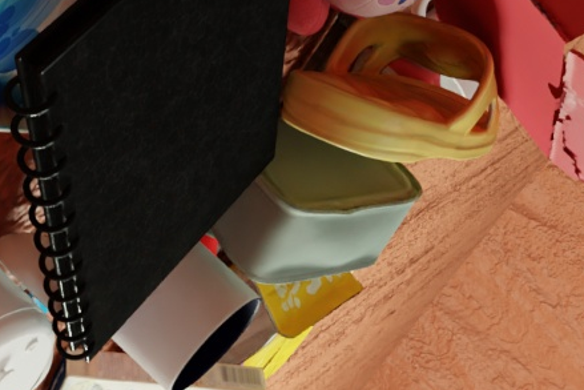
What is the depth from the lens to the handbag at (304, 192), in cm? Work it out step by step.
Edge pixels: (346, 150), (260, 283)
Real size parallel to the image plane ≈ 9.7 cm
Size in pixels = √((346 - 260)² + (283 - 150)²) = 158 px
Focal length ≈ 1220 px
Distance = focal length × real size / size in pixels = 1220 × 9.7 / 158 = 74.9 cm
